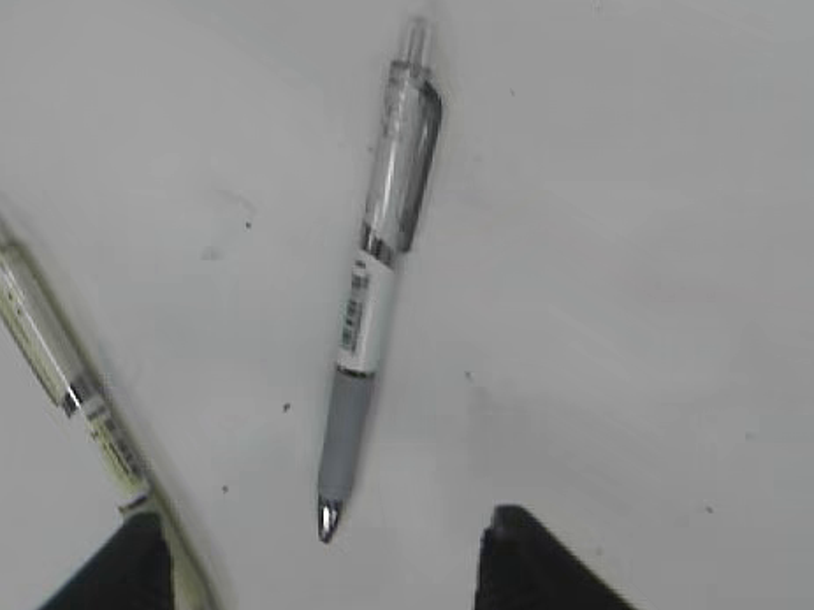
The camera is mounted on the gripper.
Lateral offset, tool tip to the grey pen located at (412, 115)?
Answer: That's 2.7 cm right.
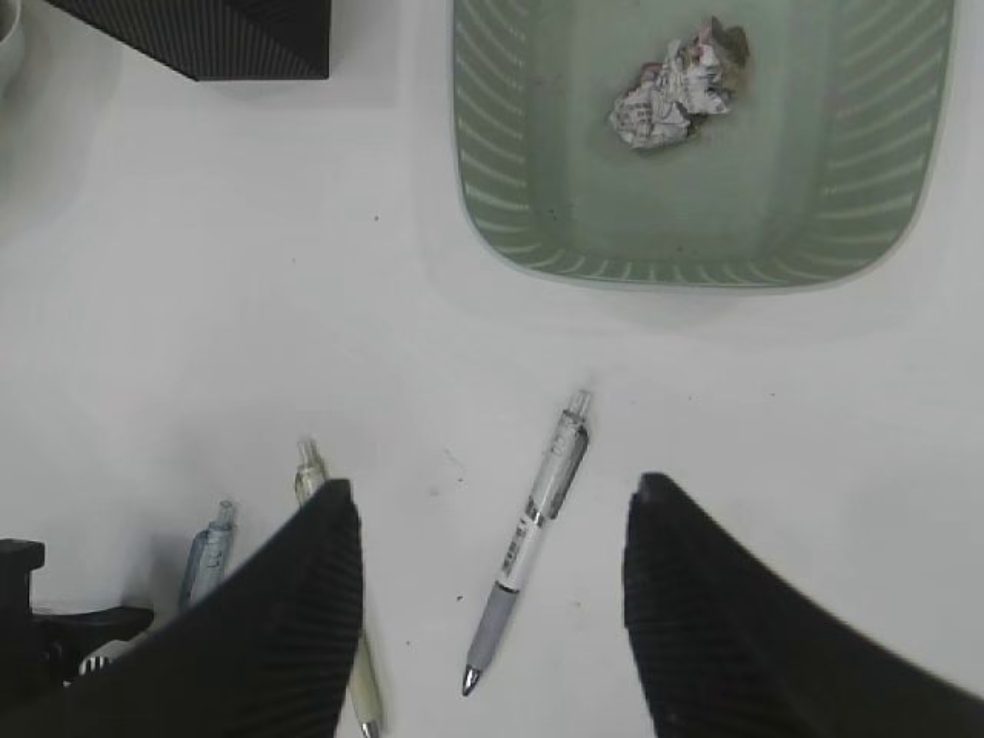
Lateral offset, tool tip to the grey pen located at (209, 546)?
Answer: That's 13.2 cm left.
